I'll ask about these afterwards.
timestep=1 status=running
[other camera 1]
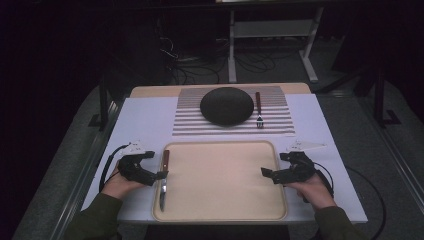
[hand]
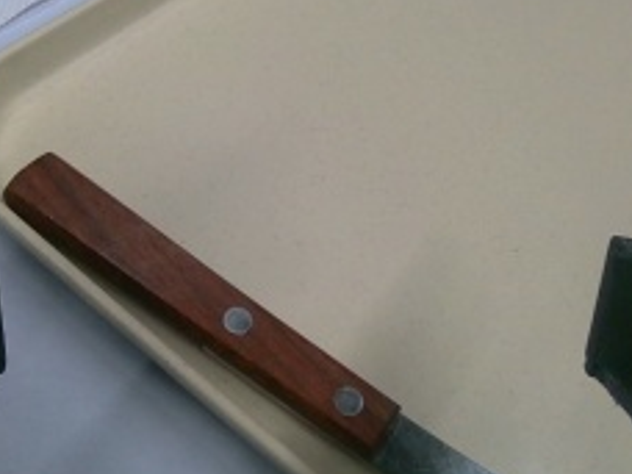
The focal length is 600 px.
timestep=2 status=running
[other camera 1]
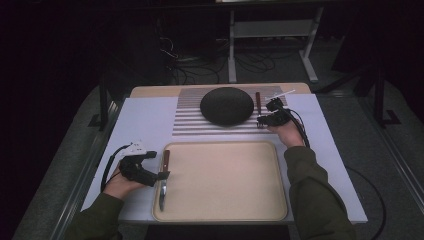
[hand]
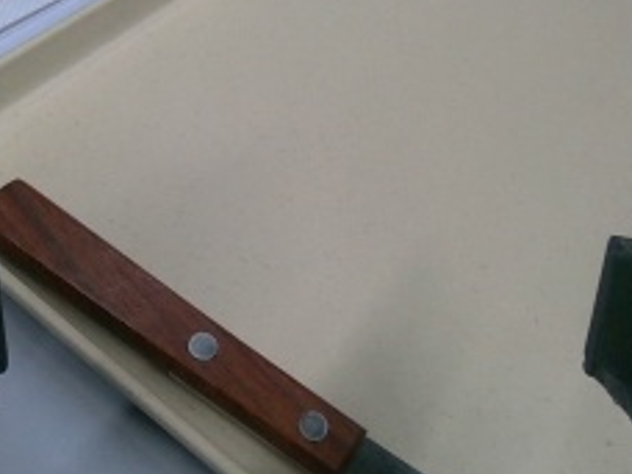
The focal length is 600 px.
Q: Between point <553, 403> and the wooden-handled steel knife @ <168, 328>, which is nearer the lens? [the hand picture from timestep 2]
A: the wooden-handled steel knife @ <168, 328>
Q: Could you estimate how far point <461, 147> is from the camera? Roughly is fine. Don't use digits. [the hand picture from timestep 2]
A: one hundred ninety-one millimetres
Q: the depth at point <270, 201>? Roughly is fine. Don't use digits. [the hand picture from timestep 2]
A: one hundred sixty-three millimetres
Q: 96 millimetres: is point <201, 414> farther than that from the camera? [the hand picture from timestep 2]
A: yes
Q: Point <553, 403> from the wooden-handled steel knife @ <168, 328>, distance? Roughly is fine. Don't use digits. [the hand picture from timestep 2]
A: ninety-three millimetres
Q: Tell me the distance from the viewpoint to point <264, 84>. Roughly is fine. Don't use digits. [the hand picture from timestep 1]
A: one hundred seventy-nine millimetres
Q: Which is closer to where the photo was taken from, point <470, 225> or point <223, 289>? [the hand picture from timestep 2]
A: point <223, 289>
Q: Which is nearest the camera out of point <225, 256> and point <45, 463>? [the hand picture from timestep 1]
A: point <45, 463>
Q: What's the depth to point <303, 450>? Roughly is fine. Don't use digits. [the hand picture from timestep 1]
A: one hundred twenty-four millimetres
